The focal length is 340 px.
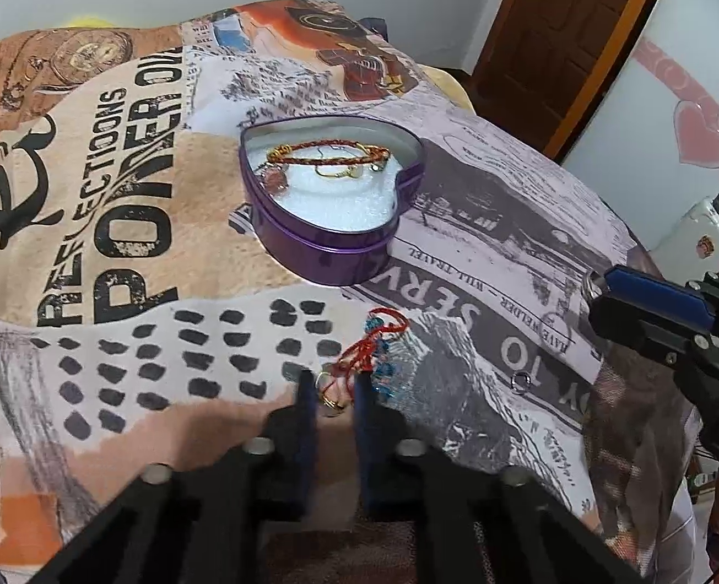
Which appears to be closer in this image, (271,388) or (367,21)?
(271,388)

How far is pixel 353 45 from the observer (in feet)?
1.47

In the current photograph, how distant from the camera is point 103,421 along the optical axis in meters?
0.08

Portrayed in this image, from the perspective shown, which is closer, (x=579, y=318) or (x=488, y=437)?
(x=488, y=437)

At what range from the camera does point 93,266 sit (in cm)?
11.6

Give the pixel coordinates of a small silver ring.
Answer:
(520, 380)

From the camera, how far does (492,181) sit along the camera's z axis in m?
0.21

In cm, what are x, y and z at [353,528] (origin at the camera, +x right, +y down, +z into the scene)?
(-0.1, 7.7, 9.1)

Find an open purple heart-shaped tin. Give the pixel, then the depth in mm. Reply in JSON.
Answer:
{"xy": [331, 251], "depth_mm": 137}

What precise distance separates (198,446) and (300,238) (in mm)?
89

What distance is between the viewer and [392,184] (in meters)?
0.15

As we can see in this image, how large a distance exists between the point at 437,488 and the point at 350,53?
0.52 m

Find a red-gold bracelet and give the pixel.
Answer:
[326, 155]

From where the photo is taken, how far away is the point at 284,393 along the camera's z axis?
0.12 metres

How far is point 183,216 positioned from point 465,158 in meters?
0.19

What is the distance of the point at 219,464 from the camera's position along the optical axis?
0.210ft

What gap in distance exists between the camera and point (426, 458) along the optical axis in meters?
0.07

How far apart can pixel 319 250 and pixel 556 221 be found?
0.17 m

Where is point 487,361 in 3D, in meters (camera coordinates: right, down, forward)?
(0.056, 0.030, 0.140)

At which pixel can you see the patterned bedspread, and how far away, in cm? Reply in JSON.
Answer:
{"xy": [117, 394], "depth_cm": 8.9}

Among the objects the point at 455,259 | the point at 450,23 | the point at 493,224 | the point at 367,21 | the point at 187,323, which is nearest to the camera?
the point at 187,323

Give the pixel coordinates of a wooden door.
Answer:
[557,25]
